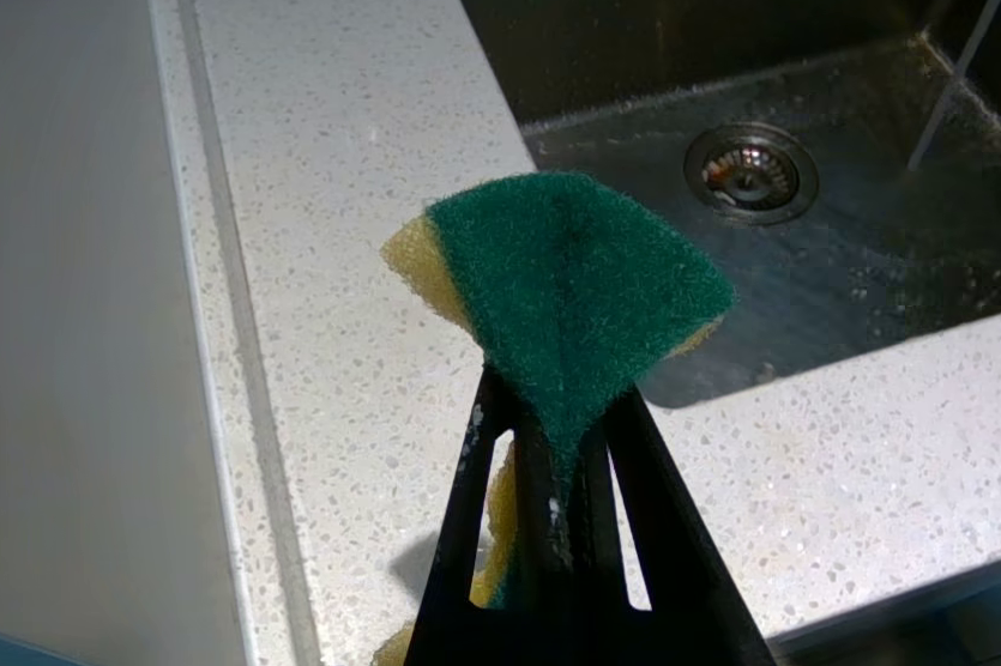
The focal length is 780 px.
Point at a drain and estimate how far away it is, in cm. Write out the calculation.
Position in the image: (752, 177)
Edges: (686, 173), (816, 173)
Size in pixels = 816 - 686 = 130 px
True size ≈ 11.6 cm
Distance = focal length * true size / size in pixels = 780 * 11.6 / 130 = 69.6 cm
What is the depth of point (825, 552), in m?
0.30
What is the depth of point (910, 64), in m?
0.75
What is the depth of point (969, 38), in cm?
72.1
